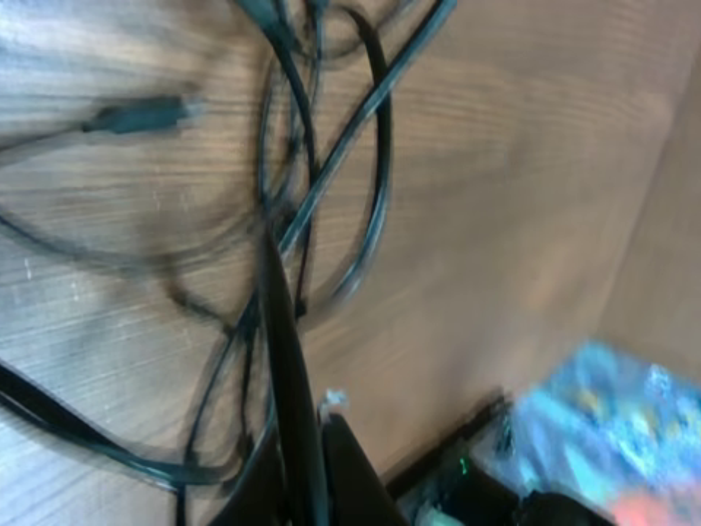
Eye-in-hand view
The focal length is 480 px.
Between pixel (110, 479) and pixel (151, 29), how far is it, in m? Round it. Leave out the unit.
0.20
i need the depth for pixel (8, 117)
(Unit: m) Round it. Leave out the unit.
0.14
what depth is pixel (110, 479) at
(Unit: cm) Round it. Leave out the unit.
22
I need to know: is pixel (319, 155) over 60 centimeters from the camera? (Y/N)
N
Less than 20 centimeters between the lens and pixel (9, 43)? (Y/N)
Y
